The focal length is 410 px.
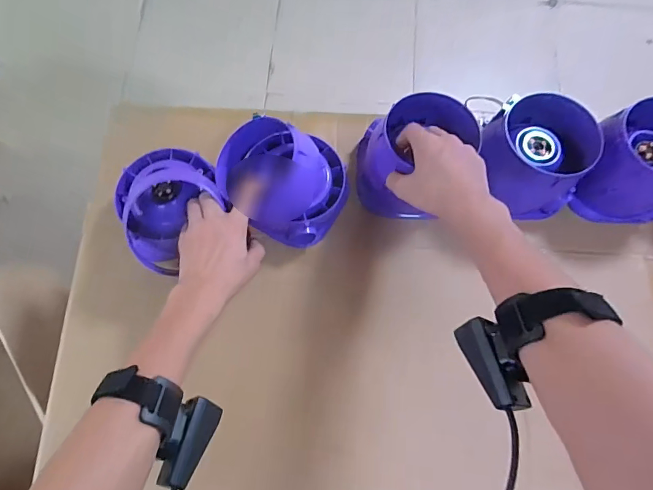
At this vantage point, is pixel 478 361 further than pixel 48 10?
No

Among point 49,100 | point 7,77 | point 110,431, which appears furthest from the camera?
point 49,100

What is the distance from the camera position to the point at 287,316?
19.89 inches

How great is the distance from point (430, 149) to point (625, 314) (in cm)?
36.8

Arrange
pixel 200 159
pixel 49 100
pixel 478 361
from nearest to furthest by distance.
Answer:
pixel 478 361 → pixel 200 159 → pixel 49 100

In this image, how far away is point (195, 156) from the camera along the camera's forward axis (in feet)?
1.659

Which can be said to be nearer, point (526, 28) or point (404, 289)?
point (404, 289)

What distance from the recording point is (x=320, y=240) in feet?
1.754

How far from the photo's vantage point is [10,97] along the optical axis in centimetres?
131.2

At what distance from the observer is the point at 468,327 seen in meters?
0.354

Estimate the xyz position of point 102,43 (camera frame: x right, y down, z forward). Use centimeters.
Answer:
(-88.2, -78.9, 150.1)

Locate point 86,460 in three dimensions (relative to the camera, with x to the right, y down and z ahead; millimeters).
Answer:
(-153, 138, 238)

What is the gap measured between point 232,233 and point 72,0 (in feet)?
5.298

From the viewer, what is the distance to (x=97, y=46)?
1497 mm

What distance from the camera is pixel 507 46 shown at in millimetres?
1557

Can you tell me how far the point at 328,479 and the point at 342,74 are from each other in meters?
1.155

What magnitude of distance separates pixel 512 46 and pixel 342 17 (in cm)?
62.1

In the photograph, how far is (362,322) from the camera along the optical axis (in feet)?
1.701

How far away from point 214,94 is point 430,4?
84.4 cm

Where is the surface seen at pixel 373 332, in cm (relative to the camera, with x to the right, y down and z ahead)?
(5.5, 11.0, 51.9)

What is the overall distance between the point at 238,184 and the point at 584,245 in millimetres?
474

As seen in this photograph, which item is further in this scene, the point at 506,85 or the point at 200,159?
the point at 506,85

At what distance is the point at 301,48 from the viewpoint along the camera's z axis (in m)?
1.391
